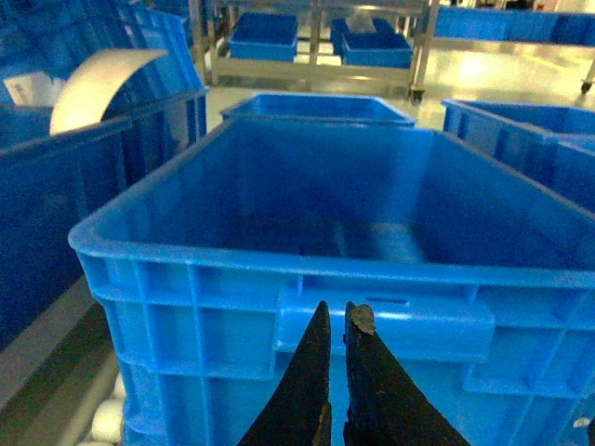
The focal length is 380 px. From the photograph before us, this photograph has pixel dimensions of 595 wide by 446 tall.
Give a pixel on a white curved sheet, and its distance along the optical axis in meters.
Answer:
(93,83), 0.489 meters

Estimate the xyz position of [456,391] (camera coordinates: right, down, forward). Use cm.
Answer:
(8.5, 9.1, 21.3)

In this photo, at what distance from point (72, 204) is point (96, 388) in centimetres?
21.4

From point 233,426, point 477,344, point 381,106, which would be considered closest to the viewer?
point 477,344

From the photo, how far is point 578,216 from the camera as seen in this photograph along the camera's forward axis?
25.6cm

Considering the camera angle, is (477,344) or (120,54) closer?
(477,344)

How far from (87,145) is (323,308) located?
17.41 inches

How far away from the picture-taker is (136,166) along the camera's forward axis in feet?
1.878

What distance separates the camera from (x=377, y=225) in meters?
0.595

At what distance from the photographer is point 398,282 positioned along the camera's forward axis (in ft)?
0.576

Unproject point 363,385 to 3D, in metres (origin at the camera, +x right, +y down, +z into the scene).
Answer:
(0.011, 0.031, 0.075)

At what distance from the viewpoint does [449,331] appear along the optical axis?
0.173 meters

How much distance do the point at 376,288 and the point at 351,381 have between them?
0.314 feet

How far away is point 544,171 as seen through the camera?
1.780ft

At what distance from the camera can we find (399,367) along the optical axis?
0.077 m

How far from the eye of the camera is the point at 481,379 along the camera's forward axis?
8.19 inches

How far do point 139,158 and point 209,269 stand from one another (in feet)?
1.573

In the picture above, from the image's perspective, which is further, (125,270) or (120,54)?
(120,54)
